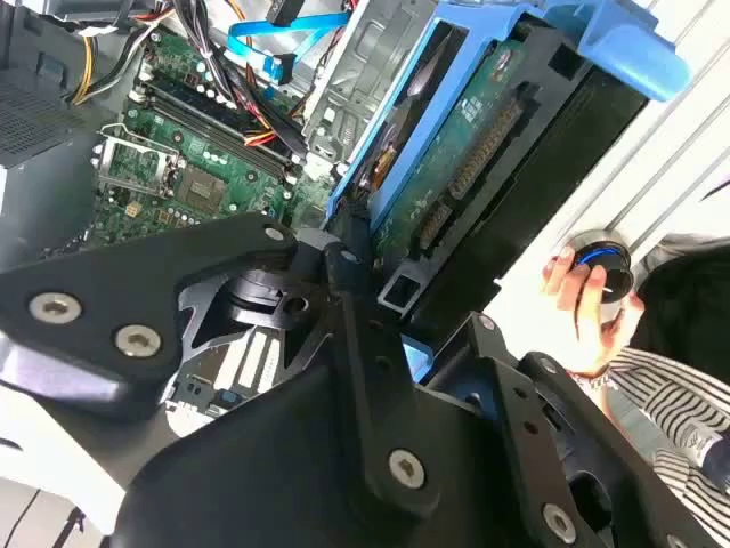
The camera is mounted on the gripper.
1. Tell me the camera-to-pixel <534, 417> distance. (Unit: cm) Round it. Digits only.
9
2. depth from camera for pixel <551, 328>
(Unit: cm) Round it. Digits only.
48
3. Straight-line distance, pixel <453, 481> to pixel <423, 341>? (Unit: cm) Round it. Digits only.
6
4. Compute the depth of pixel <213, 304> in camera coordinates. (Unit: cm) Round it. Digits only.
10
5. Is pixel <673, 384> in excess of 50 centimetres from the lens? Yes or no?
Yes.
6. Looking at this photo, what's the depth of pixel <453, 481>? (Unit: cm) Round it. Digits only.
7
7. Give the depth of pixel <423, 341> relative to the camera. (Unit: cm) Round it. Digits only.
13
